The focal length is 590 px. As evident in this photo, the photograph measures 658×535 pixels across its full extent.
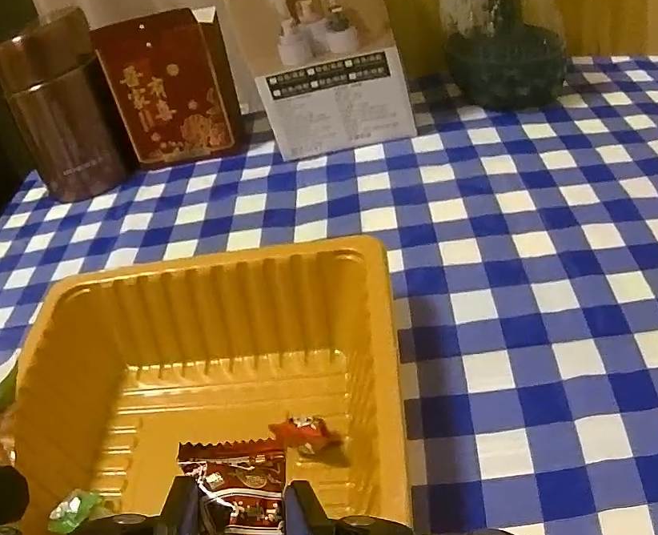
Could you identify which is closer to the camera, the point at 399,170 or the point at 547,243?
the point at 547,243

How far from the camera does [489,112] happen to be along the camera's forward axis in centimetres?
57.5

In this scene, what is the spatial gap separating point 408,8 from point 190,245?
14.08 inches

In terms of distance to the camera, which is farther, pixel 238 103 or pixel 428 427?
pixel 238 103

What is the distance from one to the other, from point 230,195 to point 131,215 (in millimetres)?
99

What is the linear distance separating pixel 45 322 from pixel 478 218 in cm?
31.2

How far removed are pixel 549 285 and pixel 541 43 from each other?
0.28m

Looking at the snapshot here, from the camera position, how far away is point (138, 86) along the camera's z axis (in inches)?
21.72

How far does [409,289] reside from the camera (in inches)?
15.61

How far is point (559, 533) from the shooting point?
24.3 centimetres

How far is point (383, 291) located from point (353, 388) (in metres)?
0.06

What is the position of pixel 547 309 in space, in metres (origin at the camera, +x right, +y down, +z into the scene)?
(0.138, 0.023, 0.358)

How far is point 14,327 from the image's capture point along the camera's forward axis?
443 millimetres

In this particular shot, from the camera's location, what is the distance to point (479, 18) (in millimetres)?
514

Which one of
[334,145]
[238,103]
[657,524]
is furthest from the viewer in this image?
[238,103]

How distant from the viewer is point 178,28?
1.693 feet

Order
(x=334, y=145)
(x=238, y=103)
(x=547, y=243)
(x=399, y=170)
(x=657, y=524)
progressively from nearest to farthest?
(x=657, y=524)
(x=547, y=243)
(x=399, y=170)
(x=334, y=145)
(x=238, y=103)

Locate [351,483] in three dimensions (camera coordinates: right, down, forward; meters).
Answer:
(0.013, 0.109, 0.291)

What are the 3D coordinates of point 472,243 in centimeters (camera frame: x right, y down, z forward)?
(10.3, -1.8, 42.1)

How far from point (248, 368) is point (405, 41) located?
0.44 m

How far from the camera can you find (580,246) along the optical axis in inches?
15.68

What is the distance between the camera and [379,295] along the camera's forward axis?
31.0 cm

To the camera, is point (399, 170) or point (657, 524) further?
point (399, 170)
